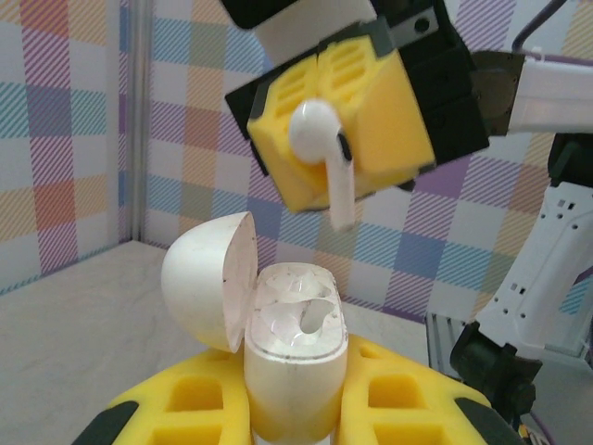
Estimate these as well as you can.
(1) I want to know how far the spot at x=36, y=178 is from the camera. (Unit: inches)
Solution: ~26.0 inches
(2) I want to know how far the white earbud @ x=320, y=149 is from the camera. (Unit: inches)
Solution: ~3.5 inches
(3) I want to know how far the white charging case @ x=295, y=372 is from the camera. (Unit: inches)
Solution: ~2.4 inches
(4) I want to know how far the spot at x=567, y=334 is from the camera. (Unit: inches)
Solution: ~26.9 inches
(5) I want to know how far the spot at x=279, y=284 is from the camera. (Unit: inches)
Solution: ~3.2 inches
(6) I want to know how far the spot at x=464, y=361 is from the camera. (Unit: inches)
Solution: ~17.1 inches
(7) Is the spot at x=40, y=413 in excess of 8 inches from the lens?
Solution: Yes
